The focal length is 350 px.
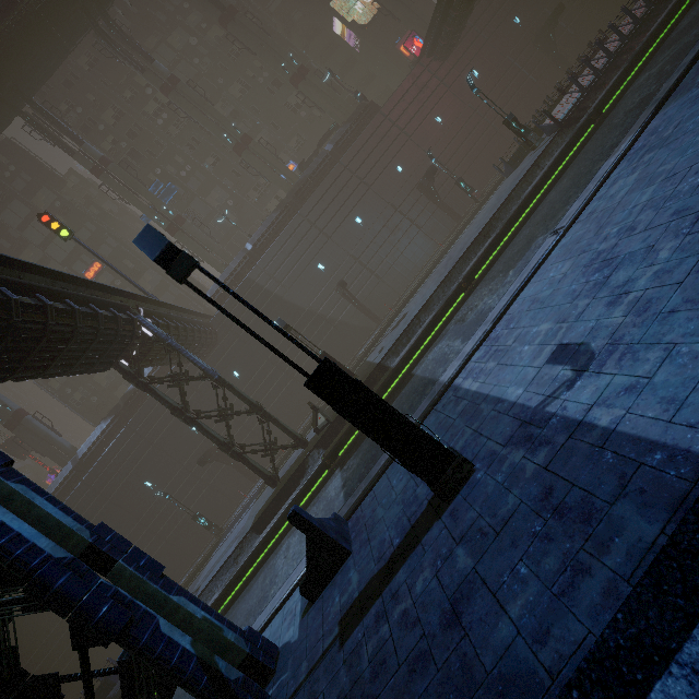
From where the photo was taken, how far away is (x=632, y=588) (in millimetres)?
2324

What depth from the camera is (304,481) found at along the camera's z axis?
15422 mm

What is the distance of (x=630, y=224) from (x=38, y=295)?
629 inches

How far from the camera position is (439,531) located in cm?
445

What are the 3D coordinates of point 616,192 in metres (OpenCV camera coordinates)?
(5.16, -3.03, 6.75)

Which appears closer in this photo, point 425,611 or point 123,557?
point 425,611

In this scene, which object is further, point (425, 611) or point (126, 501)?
point (126, 501)

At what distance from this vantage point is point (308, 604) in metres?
6.20

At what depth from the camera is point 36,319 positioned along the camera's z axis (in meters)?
11.2

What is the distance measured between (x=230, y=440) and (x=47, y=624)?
1175 inches

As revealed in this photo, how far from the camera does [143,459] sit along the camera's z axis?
30.5 m

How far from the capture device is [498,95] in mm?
32812

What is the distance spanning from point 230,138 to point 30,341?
3187cm

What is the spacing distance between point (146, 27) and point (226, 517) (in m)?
56.7

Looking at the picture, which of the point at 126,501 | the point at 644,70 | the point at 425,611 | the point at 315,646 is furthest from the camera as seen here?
the point at 126,501

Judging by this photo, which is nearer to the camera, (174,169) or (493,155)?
(493,155)

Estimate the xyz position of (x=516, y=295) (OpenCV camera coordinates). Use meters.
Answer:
(4.22, -1.37, 8.86)

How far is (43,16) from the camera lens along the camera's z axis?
2944 centimetres

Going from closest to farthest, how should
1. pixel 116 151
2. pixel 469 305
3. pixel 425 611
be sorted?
1. pixel 425 611
2. pixel 469 305
3. pixel 116 151

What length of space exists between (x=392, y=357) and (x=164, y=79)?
3896 centimetres

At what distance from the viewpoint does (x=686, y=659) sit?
191 cm

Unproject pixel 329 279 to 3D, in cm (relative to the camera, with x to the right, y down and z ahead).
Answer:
(-186, -647, 3209)

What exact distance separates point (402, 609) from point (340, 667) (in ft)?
3.92
